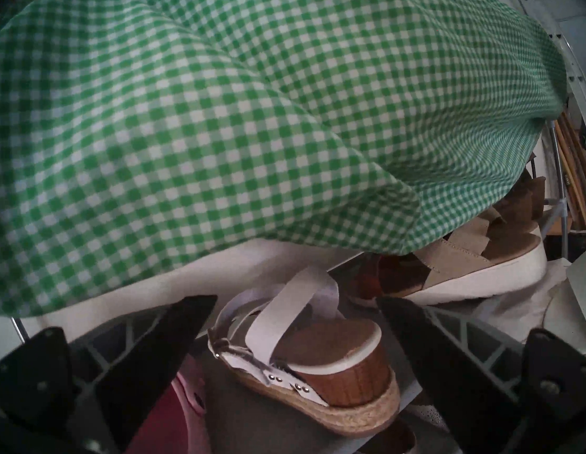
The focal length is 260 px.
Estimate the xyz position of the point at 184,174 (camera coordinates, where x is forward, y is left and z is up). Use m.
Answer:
(0.071, 0.031, 0.015)

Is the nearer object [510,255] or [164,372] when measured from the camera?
[164,372]

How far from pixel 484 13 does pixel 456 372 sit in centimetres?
23.0

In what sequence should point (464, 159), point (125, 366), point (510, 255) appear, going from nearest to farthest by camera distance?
point (125, 366) → point (464, 159) → point (510, 255)

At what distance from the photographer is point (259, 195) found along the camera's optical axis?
0.08 m

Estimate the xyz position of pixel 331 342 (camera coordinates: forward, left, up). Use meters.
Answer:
(0.161, -0.025, -0.075)

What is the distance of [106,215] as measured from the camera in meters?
0.07

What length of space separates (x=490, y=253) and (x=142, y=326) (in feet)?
0.95

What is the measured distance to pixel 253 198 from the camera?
7.9 centimetres

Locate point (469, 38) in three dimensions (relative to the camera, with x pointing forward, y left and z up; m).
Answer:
(0.110, -0.092, 0.098)

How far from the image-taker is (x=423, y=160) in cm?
11.0

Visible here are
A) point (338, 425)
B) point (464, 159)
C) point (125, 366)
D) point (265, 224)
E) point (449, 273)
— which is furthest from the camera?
point (449, 273)

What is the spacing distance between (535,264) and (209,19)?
1.009 feet

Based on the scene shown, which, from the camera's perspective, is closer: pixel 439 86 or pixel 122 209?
pixel 122 209

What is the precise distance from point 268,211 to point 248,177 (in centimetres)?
1.3

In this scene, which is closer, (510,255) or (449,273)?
(510,255)

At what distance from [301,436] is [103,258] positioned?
0.18 metres

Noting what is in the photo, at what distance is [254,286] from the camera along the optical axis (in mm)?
414

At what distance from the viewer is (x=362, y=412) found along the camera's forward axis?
140 millimetres

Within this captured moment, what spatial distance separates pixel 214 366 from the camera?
0.30 metres

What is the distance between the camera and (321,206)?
3.51 inches

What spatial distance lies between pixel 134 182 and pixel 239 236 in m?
0.04

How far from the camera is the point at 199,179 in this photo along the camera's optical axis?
72 mm
